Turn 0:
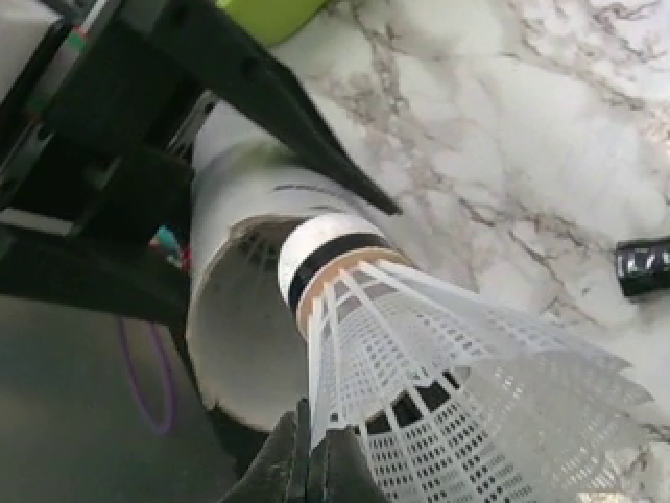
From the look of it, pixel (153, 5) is 23.7 centimetres from the camera.
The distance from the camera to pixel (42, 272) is 25.7 centimetres.
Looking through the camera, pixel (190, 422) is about 56.7 centimetres away.
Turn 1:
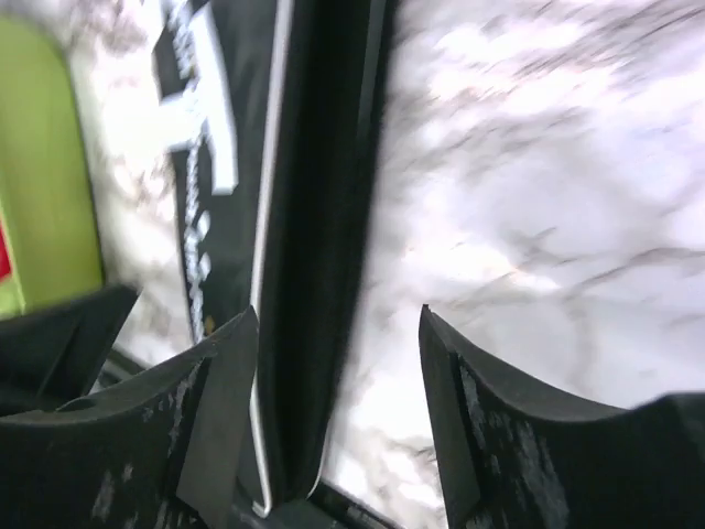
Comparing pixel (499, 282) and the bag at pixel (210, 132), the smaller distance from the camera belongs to pixel (499, 282).
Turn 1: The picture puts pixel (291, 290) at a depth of 21.6 centimetres.
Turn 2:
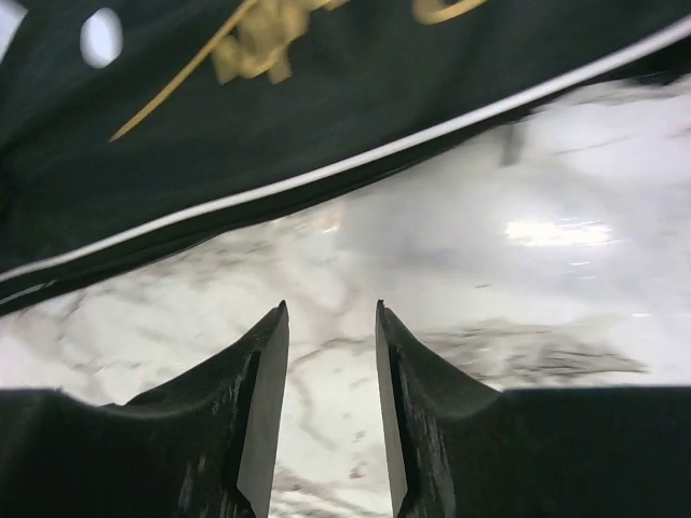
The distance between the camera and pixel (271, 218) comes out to 18.4 centimetres.
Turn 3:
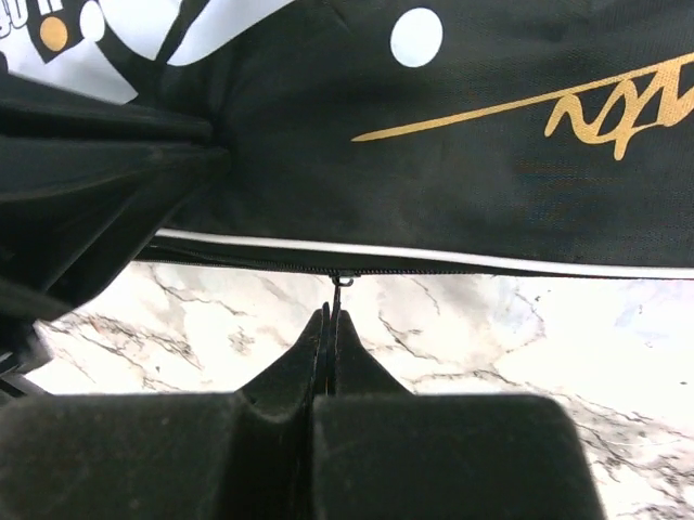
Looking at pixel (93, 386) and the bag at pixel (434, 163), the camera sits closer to the bag at pixel (434, 163).
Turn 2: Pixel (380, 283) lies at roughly 18.5 centimetres from the camera.
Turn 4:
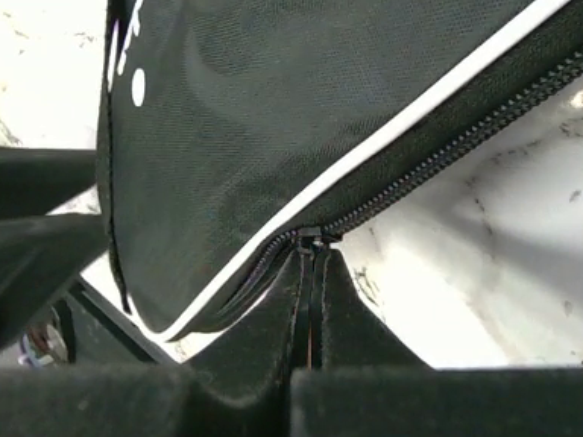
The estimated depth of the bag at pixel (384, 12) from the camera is 10.6 centimetres.
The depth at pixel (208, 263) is 16.9 centimetres.
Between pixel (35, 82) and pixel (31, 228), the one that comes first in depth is pixel (31, 228).
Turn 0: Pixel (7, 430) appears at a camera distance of 69.9 centimetres.
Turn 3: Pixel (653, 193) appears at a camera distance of 13.3 centimetres.
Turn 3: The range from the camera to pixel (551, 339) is 17.4 centimetres.
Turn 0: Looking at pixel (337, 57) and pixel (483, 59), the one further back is pixel (337, 57).
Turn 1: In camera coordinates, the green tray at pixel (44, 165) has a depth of 36.8 centimetres.
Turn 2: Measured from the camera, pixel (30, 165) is 18.8 centimetres away.
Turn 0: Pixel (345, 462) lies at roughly 10.9 centimetres from the camera.
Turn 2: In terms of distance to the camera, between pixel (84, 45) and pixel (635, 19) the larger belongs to pixel (84, 45).
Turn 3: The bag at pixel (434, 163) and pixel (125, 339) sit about 21.9 centimetres from each other.
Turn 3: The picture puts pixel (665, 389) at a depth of 16.7 centimetres.
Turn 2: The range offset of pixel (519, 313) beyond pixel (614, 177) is 2.9 centimetres.
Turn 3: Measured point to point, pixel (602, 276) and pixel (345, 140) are 10.7 centimetres apart.
